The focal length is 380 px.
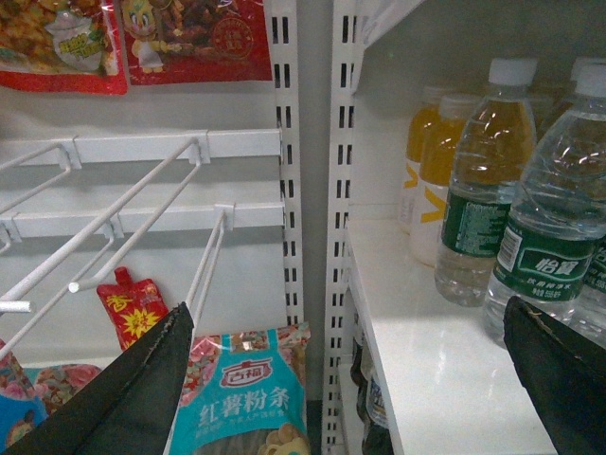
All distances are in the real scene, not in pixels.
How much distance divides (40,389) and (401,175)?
0.575 meters

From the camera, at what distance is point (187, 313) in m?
0.098

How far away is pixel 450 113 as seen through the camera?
36.7 cm

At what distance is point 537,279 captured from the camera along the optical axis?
0.286 m

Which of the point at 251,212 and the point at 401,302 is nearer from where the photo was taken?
the point at 401,302

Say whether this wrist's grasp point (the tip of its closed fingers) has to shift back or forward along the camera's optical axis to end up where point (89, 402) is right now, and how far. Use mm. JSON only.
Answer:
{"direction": "back", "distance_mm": 33}

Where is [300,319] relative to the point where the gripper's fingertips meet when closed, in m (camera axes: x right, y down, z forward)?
(-0.030, 0.119, 0.542)

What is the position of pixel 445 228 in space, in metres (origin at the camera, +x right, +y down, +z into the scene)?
(0.126, -0.006, 0.367)

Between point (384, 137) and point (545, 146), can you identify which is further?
point (384, 137)

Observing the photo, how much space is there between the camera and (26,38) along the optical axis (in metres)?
0.373

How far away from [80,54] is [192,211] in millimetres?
202

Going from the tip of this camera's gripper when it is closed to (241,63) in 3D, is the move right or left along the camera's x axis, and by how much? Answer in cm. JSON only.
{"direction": "left", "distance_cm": 8.0}

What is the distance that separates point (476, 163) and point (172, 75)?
1.029 ft

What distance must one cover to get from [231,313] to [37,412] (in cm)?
28.1

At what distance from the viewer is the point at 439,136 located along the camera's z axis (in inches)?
14.78

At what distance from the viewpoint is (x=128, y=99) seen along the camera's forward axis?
435 mm

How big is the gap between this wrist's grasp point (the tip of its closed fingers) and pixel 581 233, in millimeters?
240

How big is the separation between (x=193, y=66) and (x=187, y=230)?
22.2 centimetres

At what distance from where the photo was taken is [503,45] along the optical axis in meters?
0.441

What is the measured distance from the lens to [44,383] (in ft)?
1.742

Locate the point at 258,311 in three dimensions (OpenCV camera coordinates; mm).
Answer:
(-90, 124, 625)

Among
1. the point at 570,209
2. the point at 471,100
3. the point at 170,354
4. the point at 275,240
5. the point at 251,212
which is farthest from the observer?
the point at 275,240

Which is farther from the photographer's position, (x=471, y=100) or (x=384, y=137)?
(x=384, y=137)

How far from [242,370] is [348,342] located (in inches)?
7.93

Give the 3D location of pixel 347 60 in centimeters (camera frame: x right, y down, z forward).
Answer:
(3.9, -20.4, 44.6)

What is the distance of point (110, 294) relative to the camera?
1.848 feet

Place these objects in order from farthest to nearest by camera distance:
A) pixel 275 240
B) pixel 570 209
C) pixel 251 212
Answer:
pixel 275 240
pixel 251 212
pixel 570 209
